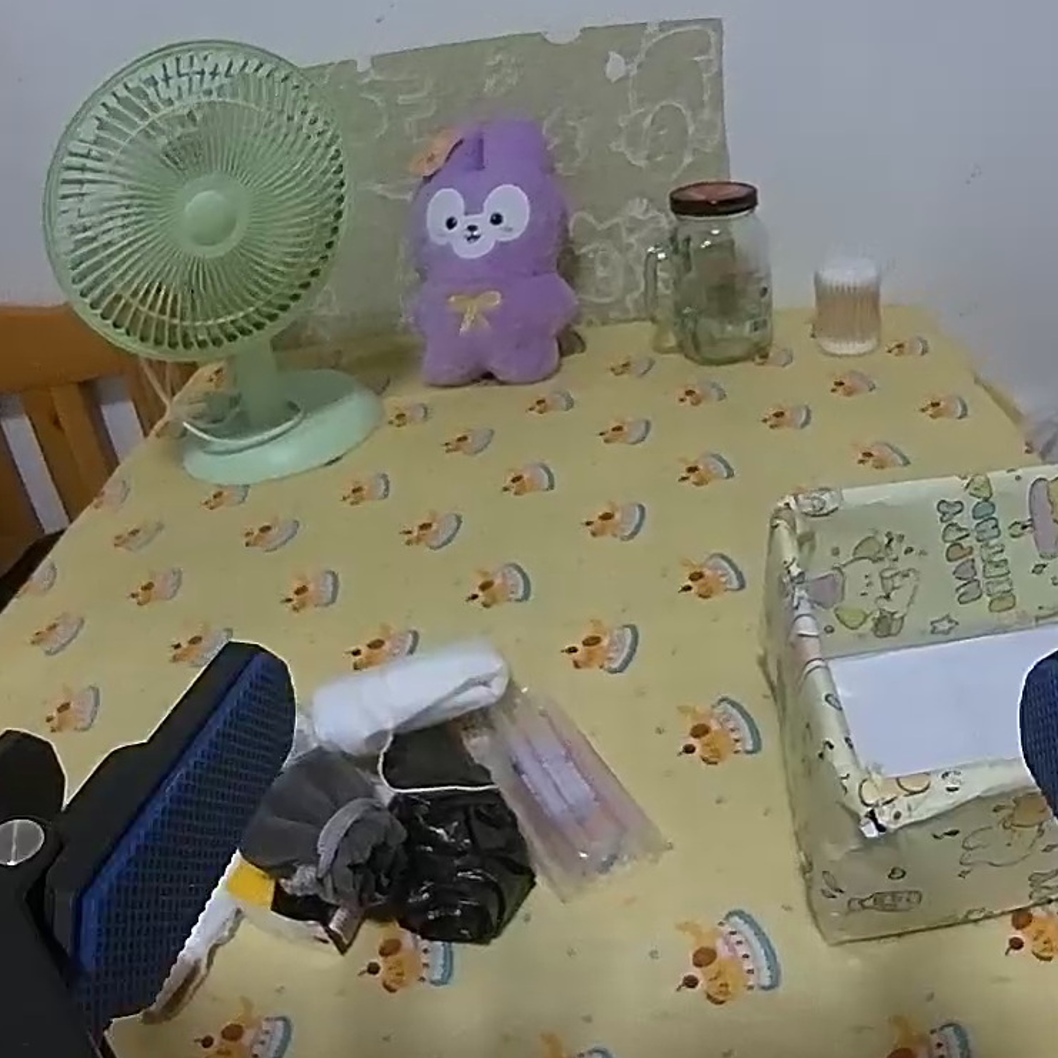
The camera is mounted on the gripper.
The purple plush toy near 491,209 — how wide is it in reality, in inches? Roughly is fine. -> approximately 5 in
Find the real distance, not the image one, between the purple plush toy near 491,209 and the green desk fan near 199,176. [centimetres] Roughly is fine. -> approximately 27 cm
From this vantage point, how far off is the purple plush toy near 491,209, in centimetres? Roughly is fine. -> approximately 71 cm
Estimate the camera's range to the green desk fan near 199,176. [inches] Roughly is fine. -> approximately 19 in
